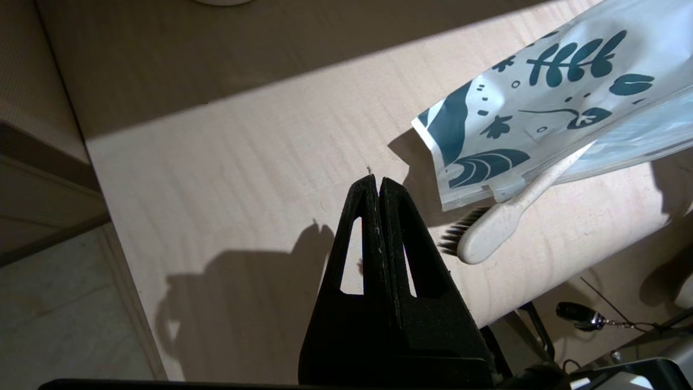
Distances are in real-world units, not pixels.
Tell me the distance between the spot at (305, 161) and the spot at (206, 280).
92mm
Could you estimate how far the spot at (656, 343) is from the camera?
369mm
I need to know which is nearer the camera, the spot at (457, 59) or the spot at (605, 280).
The spot at (457, 59)
Please compute the straight-line distance between the spot at (122, 320) and the spot at (605, 280).
1348mm
Which of the spot at (580, 242) and the spot at (206, 280) is at the greater distance from the camera?
The spot at (580, 242)
how far the spot at (457, 59) from the spot at (656, 343)
372mm
